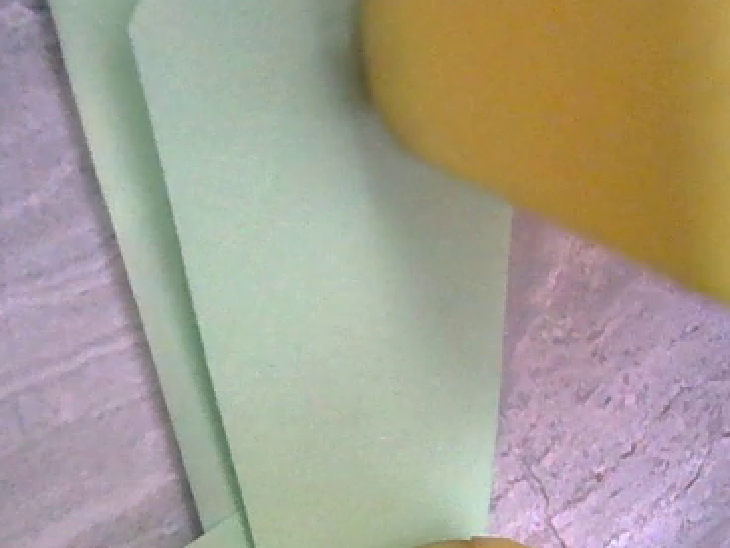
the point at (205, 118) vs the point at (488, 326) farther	point at (488, 326)
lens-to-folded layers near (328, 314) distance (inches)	3.2
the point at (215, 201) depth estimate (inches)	2.9
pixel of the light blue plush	Not in this picture
